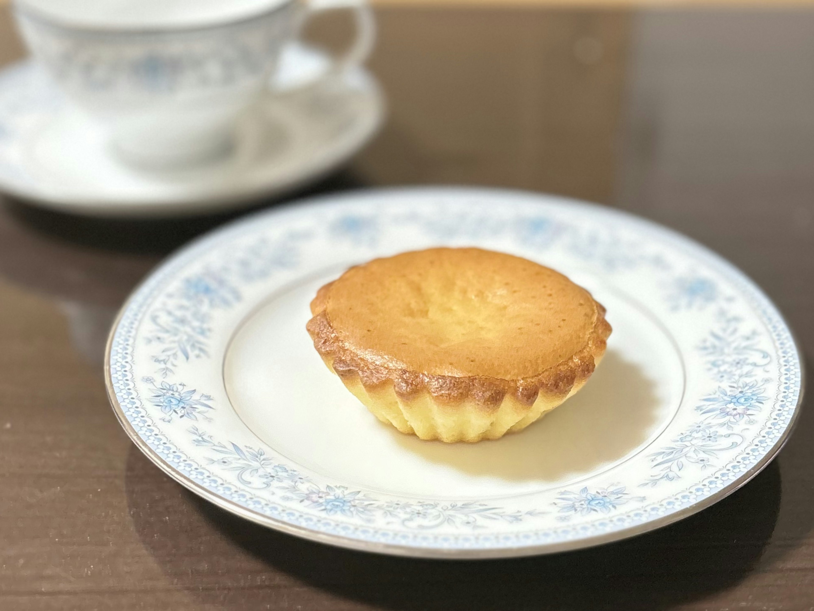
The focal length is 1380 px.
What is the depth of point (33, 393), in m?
0.355
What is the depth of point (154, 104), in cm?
43.5
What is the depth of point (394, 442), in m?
0.325
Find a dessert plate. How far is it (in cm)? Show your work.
Position in the image: (438, 496)
Edges: (111, 374), (799, 393)
Span in the image = √((799 - 111)² + (393 - 374)²) = 688 px
True span ≈ 16.6 cm
Distance from the camera = focal length × true span / span in the image = 1380 × 16.6 / 688 = 33.3 cm
